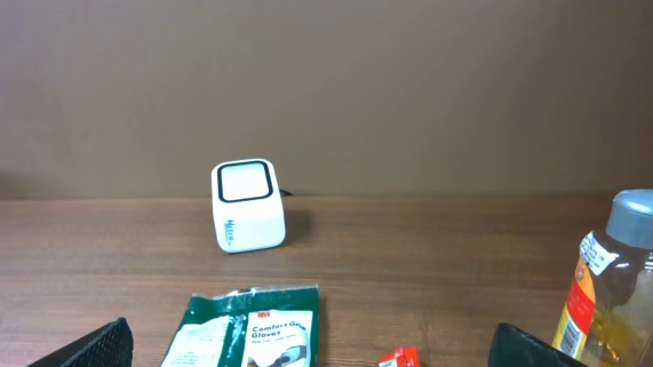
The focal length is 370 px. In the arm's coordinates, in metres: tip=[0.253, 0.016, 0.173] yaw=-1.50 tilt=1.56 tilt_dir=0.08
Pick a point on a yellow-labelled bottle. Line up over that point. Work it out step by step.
Yellow-labelled bottle: at (619, 285)
Spot straight below the gripper: below the picture
Offset right in the picture ~ 0.178 m
Offset up in the picture ~ 0.108 m
Picture right, in the arm's axes = (cos(yaw), sin(yaw)) = (cos(-1.50), sin(-1.50)) = (0.071, -0.997)
Picture up, in the arm's axes = (-sin(yaw), cos(yaw)) = (0.997, 0.071)
Move = offset right * picture right + offset up * picture up = 0.178 * (0.071, -0.997) + 0.108 * (0.997, 0.071) = (0.120, -0.170) m
Goal = tip + move = (0.253, 0.016) + (0.120, -0.170) = (0.373, -0.154) m
Distance to move = sqrt(0.120**2 + (-0.170)**2) = 0.208 m
Lined up already (within 0.02 m)? 0.208 >= 0.02, so no
